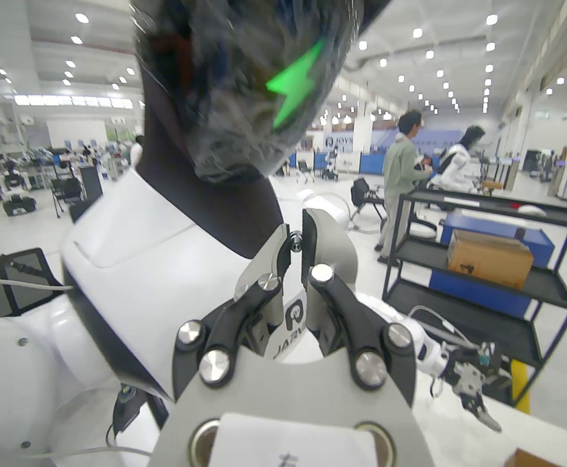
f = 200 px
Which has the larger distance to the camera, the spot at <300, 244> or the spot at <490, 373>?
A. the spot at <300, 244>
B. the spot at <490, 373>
B

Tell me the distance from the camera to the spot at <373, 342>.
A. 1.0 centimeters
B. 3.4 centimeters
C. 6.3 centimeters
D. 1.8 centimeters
C

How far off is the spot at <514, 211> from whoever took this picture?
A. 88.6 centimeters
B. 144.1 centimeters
A

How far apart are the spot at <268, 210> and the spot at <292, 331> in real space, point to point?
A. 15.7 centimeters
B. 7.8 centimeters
A

